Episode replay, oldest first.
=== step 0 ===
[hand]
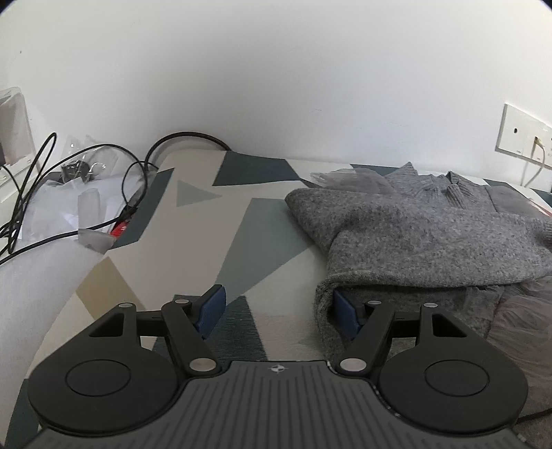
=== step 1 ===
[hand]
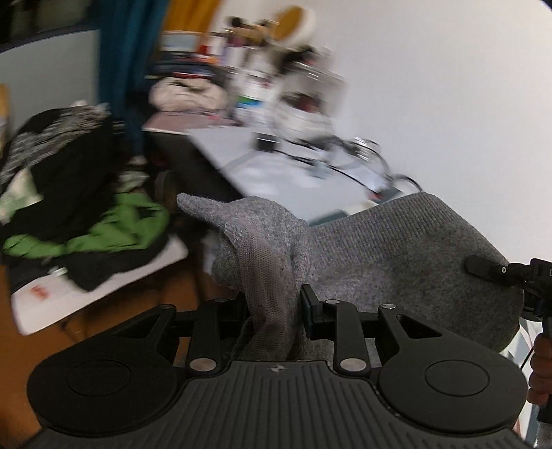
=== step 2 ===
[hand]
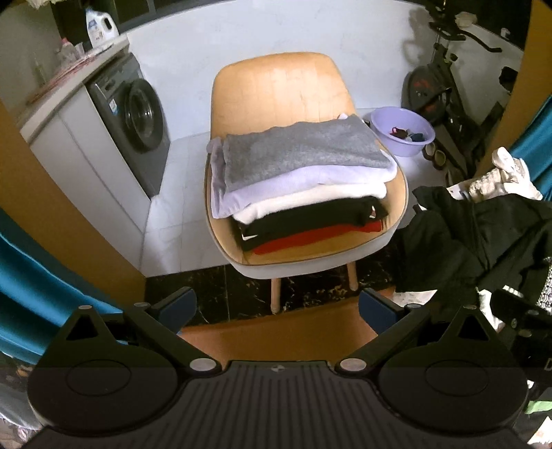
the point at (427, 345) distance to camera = 6.1 centimetres
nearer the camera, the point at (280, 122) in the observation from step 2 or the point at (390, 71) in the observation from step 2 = the point at (280, 122) in the observation from step 2
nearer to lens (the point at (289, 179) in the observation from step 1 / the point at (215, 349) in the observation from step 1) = the point at (215, 349) in the observation from step 1
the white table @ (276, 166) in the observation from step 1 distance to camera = 55.0 centimetres
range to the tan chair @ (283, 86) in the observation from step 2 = 69.8 centimetres
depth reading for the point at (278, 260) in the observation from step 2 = 63.0 centimetres
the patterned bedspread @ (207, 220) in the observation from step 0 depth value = 25.1 centimetres
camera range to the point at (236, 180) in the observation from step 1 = 46.7 centimetres
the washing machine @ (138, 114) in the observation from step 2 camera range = 123.1 centimetres
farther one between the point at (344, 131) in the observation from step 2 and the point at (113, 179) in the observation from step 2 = the point at (113, 179) in the observation from step 2
